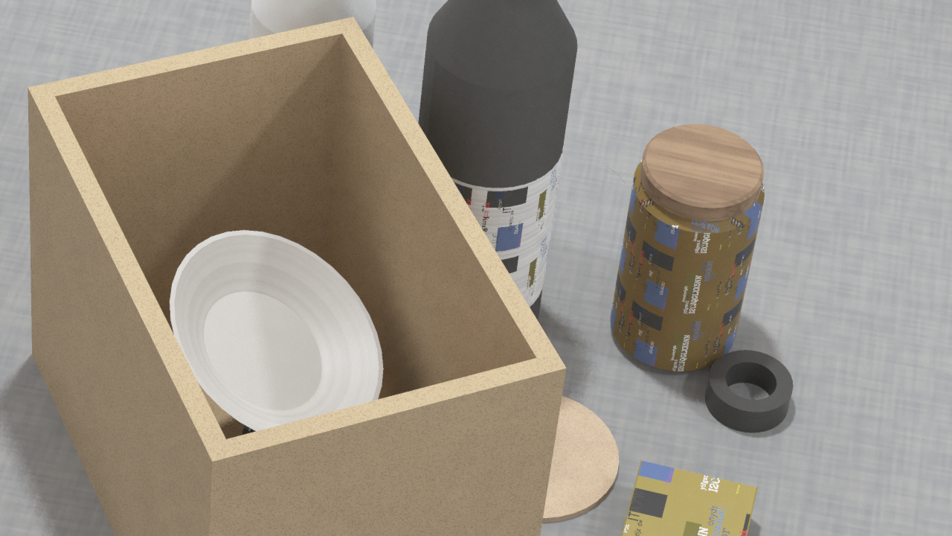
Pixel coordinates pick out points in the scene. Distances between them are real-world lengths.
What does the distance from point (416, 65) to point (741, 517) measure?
46.2 centimetres

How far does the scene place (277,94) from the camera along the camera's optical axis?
1882mm

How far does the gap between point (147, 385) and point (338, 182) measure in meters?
0.27

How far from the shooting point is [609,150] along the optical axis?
2.15m

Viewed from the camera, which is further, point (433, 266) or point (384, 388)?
point (384, 388)

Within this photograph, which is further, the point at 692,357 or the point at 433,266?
the point at 692,357

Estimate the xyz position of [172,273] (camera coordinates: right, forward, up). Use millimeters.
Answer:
(-186, 1952, -3)

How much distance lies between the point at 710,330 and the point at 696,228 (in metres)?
0.09

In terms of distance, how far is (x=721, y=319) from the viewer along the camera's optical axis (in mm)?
1975

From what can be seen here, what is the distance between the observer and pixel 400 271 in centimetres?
187.1

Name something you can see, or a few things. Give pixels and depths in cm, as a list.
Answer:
- plate [273, 330]: 186.3 cm
- jar [687, 247]: 192.1 cm

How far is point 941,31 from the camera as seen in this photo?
2264 millimetres

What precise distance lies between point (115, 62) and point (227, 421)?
0.34 meters

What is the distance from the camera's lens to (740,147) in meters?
1.94

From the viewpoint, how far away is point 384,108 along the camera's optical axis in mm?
1831

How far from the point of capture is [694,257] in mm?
1926

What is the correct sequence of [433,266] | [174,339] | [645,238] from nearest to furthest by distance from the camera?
[174,339]
[433,266]
[645,238]

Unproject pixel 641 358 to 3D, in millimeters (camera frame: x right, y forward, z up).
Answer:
(104, 1998, -57)
